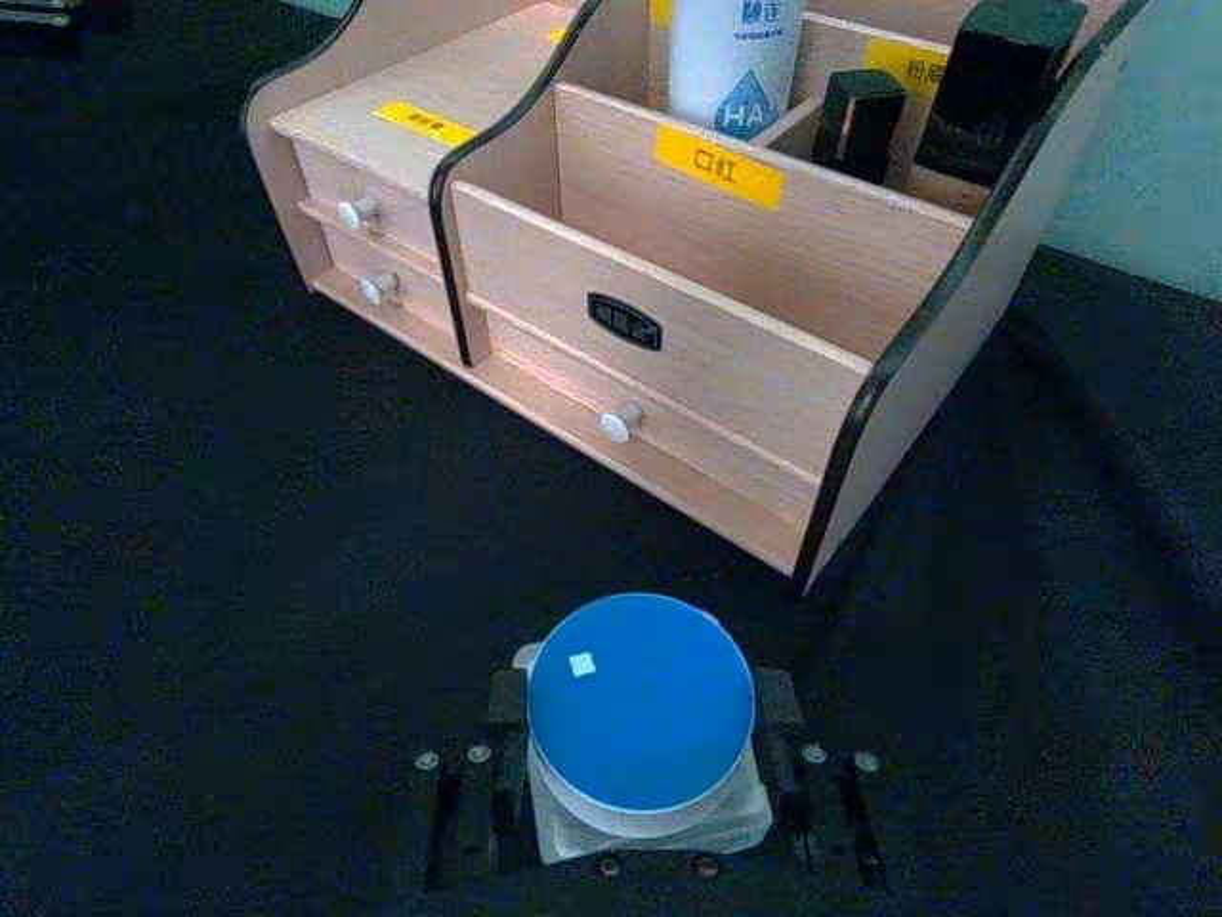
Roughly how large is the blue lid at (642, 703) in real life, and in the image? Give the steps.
Actual size ≈ 4.4 cm
Edge pixels: (529, 703), (753, 703)
Size in the image = 753 - 529 = 224 px
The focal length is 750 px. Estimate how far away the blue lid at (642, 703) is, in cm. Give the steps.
Distance = focal length * actual size / size in the image = 750 * 4.4 / 224 = 14.7 cm
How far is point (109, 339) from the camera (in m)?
0.350
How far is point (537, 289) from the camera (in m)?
0.265
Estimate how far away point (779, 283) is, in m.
0.265
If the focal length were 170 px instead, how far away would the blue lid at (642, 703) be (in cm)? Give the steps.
Distance = focal length * actual size / size in the image = 170 * 4.4 / 224 = 3.3 cm
